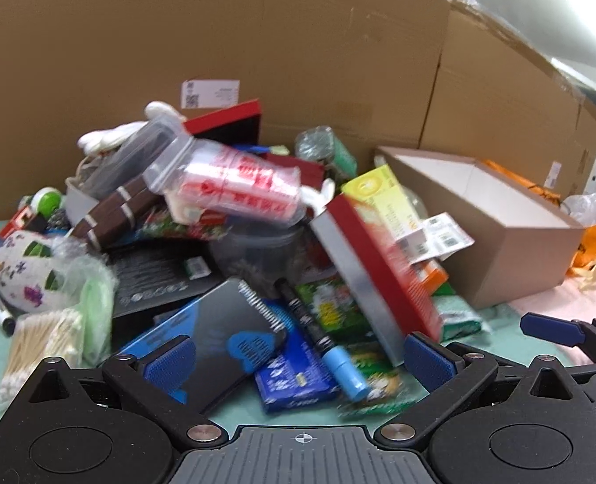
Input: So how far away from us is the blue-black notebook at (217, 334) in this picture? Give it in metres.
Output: 0.222
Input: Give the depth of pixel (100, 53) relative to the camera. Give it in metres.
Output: 0.330
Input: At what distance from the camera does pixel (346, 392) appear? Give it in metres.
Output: 0.211
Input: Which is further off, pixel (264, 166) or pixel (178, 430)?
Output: pixel (264, 166)
